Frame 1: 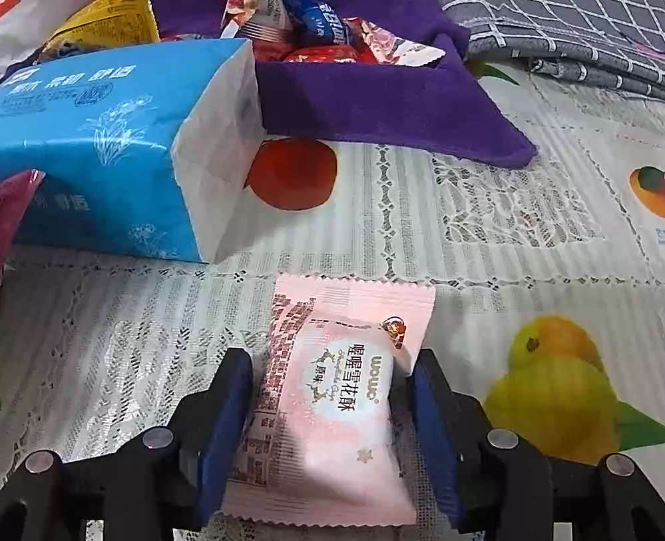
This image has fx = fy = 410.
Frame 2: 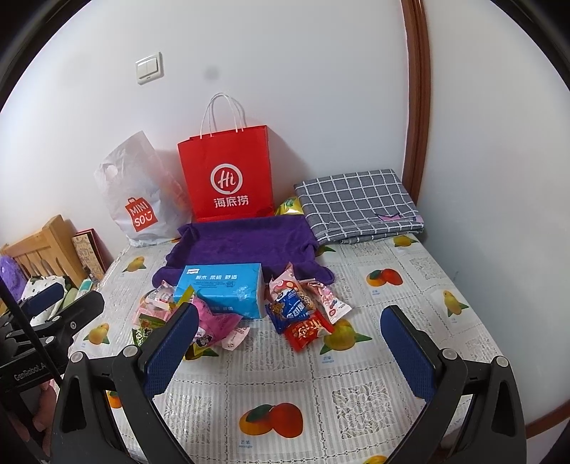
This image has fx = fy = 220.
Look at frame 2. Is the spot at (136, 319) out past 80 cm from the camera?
No.
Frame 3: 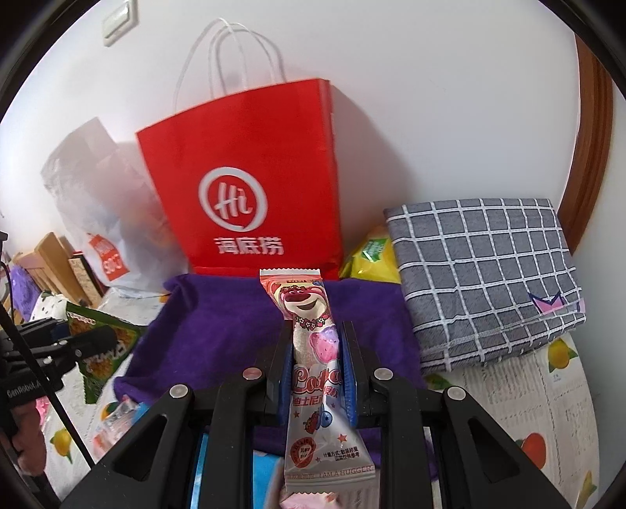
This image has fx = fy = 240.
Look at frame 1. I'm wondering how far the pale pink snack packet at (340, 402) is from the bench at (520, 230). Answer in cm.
11.2
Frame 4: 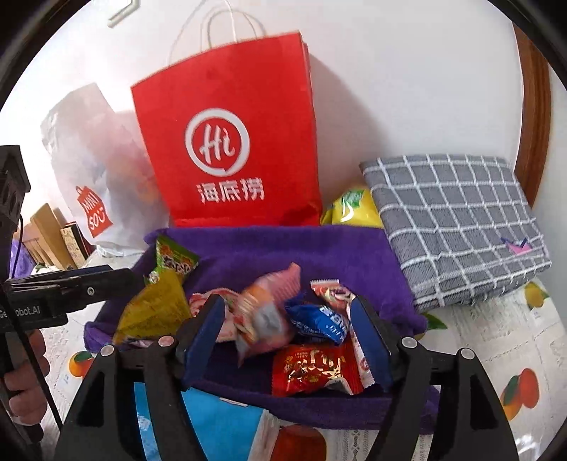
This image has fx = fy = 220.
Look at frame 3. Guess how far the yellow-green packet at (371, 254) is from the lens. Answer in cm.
31.6
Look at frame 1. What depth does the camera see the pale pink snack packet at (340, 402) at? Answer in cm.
10.1
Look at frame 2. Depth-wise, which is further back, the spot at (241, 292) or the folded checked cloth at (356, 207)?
folded checked cloth at (356, 207)
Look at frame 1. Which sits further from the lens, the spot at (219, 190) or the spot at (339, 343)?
spot at (219, 190)
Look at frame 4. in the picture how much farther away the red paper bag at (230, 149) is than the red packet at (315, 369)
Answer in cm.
8.9
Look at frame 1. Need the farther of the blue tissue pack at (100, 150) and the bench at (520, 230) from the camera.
bench
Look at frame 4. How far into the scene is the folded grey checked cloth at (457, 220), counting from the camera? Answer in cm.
23.2
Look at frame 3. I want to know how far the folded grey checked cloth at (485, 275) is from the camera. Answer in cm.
26.7
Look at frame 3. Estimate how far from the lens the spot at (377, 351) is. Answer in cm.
25.1
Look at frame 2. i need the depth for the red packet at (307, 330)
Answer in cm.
31.6
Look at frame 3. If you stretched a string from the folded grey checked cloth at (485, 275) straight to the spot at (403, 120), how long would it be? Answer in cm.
23.5
